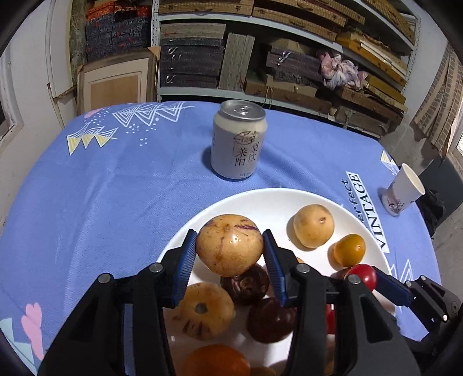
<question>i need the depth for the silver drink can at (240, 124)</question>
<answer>18.0 centimeters</answer>
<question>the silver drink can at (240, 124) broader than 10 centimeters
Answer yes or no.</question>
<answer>No</answer>
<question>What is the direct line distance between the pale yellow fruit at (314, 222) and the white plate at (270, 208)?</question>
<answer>4.9 centimeters</answer>
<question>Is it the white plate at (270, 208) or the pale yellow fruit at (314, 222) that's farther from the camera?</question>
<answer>The white plate</answer>
